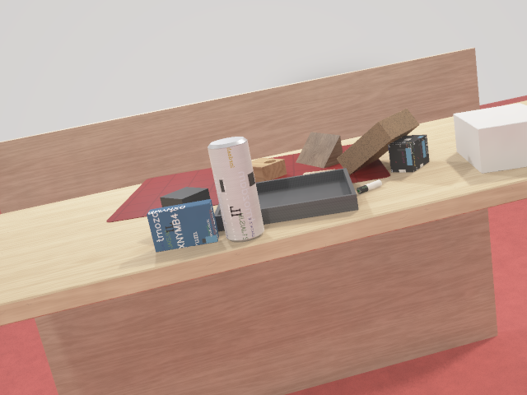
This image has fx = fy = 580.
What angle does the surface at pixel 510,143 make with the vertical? approx. 0°
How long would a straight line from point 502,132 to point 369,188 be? approx. 8 inches
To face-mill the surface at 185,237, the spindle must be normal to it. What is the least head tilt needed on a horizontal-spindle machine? approx. 0°
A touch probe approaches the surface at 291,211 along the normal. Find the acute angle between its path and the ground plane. approx. 0°
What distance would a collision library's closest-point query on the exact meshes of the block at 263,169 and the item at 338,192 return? approx. 3 inches
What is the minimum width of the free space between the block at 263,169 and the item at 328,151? approx. 2 inches
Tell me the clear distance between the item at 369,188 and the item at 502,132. approx. 6 inches
